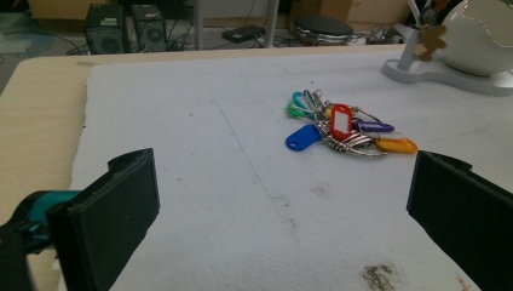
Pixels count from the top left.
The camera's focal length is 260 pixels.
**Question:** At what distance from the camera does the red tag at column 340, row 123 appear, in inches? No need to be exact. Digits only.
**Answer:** 10

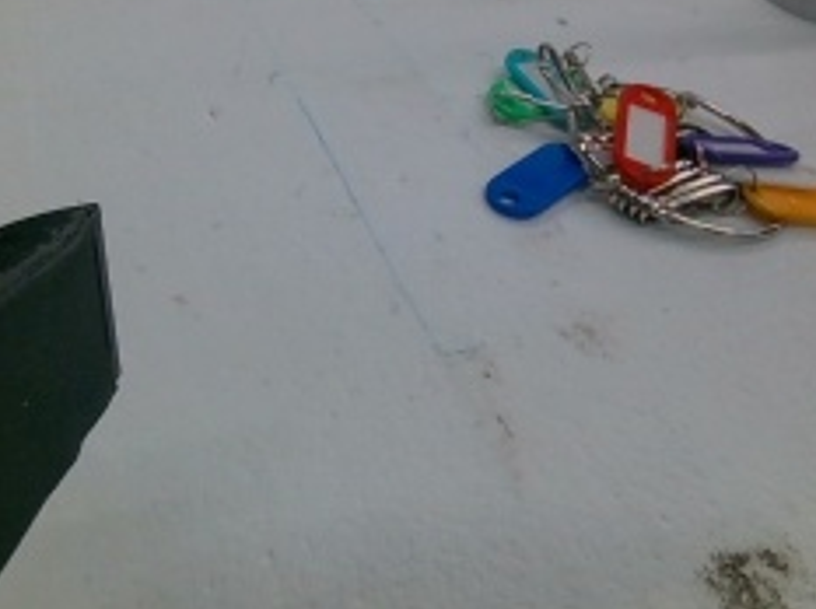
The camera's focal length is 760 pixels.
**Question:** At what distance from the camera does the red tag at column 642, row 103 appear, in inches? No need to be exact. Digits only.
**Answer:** 11

